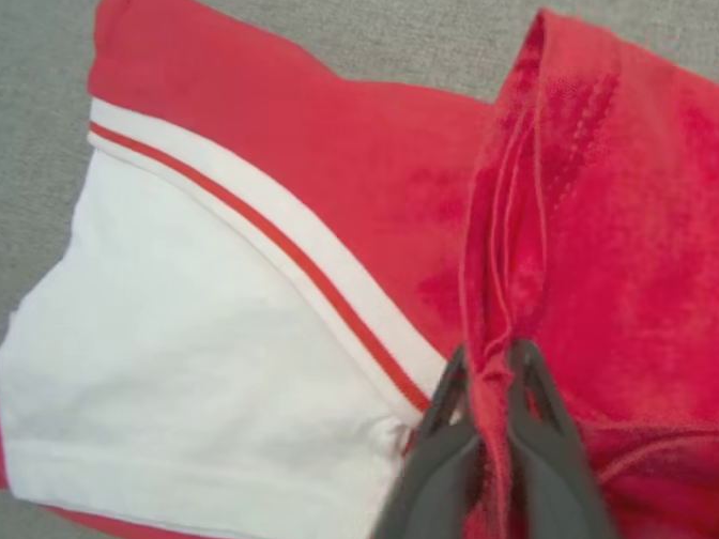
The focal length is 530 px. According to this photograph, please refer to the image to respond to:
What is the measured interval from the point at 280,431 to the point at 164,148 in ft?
0.329

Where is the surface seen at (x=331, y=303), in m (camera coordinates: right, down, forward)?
(-0.007, 0.009, 0.149)

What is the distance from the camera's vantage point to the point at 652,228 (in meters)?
0.120

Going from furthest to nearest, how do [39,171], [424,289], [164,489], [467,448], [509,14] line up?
[39,171] → [509,14] → [164,489] → [424,289] → [467,448]

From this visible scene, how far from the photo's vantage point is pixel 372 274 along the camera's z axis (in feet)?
0.487

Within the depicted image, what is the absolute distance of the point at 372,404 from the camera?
13.8 cm

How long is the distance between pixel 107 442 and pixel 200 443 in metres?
0.032

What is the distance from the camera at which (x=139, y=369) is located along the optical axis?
16.9 cm

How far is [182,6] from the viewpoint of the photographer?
20.2cm

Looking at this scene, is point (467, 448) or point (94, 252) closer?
point (467, 448)

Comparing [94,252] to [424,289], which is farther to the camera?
[94,252]

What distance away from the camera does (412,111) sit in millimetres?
163

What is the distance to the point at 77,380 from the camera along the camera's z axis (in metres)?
0.176

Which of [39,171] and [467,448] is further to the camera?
[39,171]

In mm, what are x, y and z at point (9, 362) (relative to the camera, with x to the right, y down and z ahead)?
(-107, 29, 186)

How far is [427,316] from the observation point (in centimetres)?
13.8

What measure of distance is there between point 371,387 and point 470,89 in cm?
10.5

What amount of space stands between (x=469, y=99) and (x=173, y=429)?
0.426ft

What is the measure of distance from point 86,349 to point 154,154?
0.212 ft

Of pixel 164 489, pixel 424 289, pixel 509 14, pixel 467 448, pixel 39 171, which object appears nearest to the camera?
pixel 467 448

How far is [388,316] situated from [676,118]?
92 millimetres

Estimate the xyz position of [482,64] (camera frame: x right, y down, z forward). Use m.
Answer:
(0.042, -0.069, 0.180)

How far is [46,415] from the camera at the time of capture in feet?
0.592
